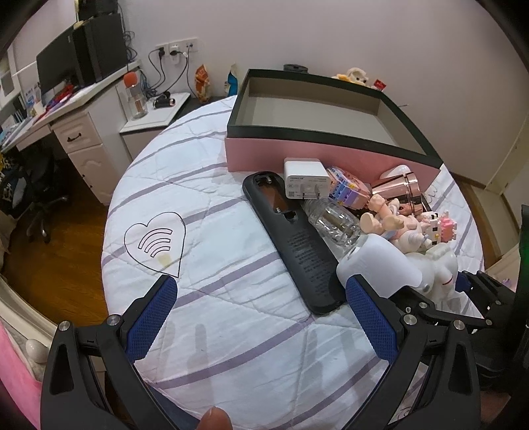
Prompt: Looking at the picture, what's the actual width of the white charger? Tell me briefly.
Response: 1.6 inches, roughly.

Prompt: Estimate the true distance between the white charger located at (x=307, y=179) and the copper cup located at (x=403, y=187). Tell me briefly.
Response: Straight line: 3.9 inches.

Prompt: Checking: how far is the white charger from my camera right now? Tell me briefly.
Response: Close to 6.7 inches.

